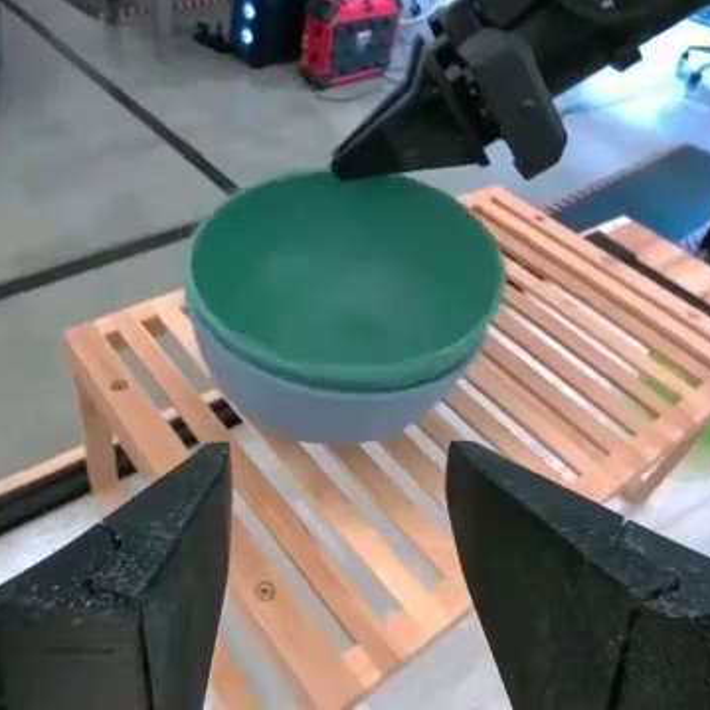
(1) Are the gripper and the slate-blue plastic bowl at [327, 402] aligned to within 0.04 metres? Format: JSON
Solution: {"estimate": false}
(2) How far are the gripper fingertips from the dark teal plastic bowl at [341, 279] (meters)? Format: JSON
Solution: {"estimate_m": 0.259}
